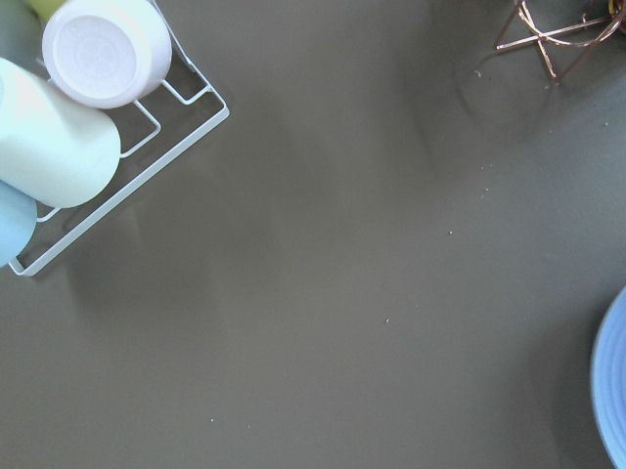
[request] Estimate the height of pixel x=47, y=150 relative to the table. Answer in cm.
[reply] It's 12.8cm up.
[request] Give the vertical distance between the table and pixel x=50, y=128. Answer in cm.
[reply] It's 13.3cm up.
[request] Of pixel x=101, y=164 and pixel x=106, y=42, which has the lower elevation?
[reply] It's pixel x=101, y=164.
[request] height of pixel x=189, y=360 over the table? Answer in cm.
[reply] Its height is 0.0cm.
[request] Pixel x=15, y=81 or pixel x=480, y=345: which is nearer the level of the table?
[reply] Pixel x=480, y=345 is lower.
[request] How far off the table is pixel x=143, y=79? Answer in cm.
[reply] Its height is 13.3cm.
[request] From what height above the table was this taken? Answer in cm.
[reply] It's 38.2cm up.
